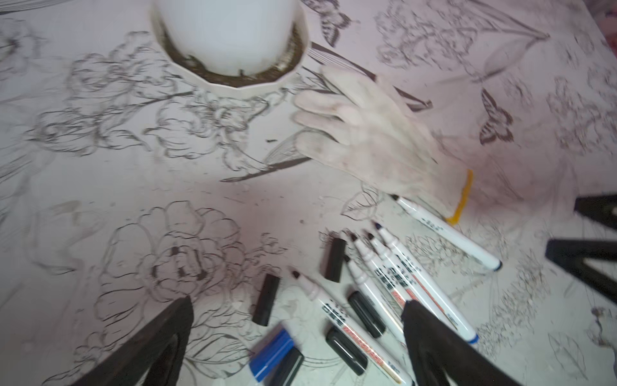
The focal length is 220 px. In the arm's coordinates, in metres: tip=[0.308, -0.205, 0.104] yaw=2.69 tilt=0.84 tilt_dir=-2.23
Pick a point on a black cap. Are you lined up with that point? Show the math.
Black cap: pixel (271, 282)
Spot straight below the gripper: (275, 294)
Gap right in the picture ≈ -0.004 m
Gap up in the picture ≈ 0.008 m
Picture right, in the arm's axes = (cos(yaw), sin(yaw)) = (cos(2.69), sin(2.69)) = (-0.900, 0.436)
Picture up, in the arm's axes = (-sin(yaw), cos(yaw)) = (-0.436, -0.900)
Move = gap right · picture right + gap up · picture up = -0.004 · (-0.900, 0.436) + 0.008 · (-0.436, -0.900) = (0.000, -0.009) m
Goal = tip + move = (0.308, -0.205) + (0.000, -0.009) = (0.308, -0.214) m
Distance to move = √(0.000² + (-0.009)²) = 0.009 m
Lined up (within 0.02 m)? 0.009 < 0.02, so yes
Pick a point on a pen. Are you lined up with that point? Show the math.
Pen: pixel (412, 208)
Spot straight below the gripper: (275, 294)
Gap right in the picture ≈ 0.138 m
Gap up in the picture ≈ 0.073 m
Picture right, in the arm's axes = (cos(yaw), sin(yaw)) = (cos(2.69), sin(2.69)) = (-0.900, 0.436)
Picture up, in the arm's axes = (-sin(yaw), cos(yaw)) = (-0.436, -0.900)
Move = gap right · picture right + gap up · picture up = 0.138 · (-0.900, 0.436) + 0.073 · (-0.436, -0.900) = (-0.156, -0.006) m
Goal = tip + move = (0.308, -0.205) + (-0.156, -0.006) = (0.152, -0.211) m
Distance to move = √((-0.156)² + (-0.006)²) = 0.156 m
Lined up (within 0.02 m)? 0.156 ≥ 0.02, so no
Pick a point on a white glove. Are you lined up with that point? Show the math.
White glove: pixel (384, 149)
Spot straight below the gripper: (275, 294)
Gap right in the picture ≈ 0.114 m
Gap up in the picture ≈ 0.133 m
Picture right, in the arm's axes = (cos(yaw), sin(yaw)) = (cos(2.69), sin(2.69)) = (-0.900, 0.436)
Picture up, in the arm's axes = (-sin(yaw), cos(yaw)) = (-0.436, -0.900)
Move = gap right · picture right + gap up · picture up = 0.114 · (-0.900, 0.436) + 0.133 · (-0.436, -0.900) = (-0.161, -0.070) m
Goal = tip + move = (0.308, -0.205) + (-0.161, -0.070) = (0.147, -0.275) m
Distance to move = √((-0.161)² + (-0.070)²) = 0.176 m
Lined up (within 0.02 m)? 0.176 ≥ 0.02, so no
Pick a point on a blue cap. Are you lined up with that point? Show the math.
Blue cap: pixel (271, 355)
Spot straight below the gripper: (275, 294)
Gap right in the picture ≈ -0.001 m
Gap up in the picture ≈ -0.038 m
Picture right, in the arm's axes = (cos(yaw), sin(yaw)) = (cos(2.69), sin(2.69)) = (-0.900, 0.436)
Picture up, in the arm's axes = (-sin(yaw), cos(yaw)) = (-0.436, -0.900)
Move = gap right · picture right + gap up · picture up = -0.001 · (-0.900, 0.436) + (-0.038) · (-0.436, -0.900) = (0.017, 0.034) m
Goal = tip + move = (0.308, -0.205) + (0.017, 0.034) = (0.325, -0.171) m
Distance to move = √(0.017² + 0.034²) = 0.038 m
Lined up (within 0.02 m)? 0.038 ≥ 0.02, so no
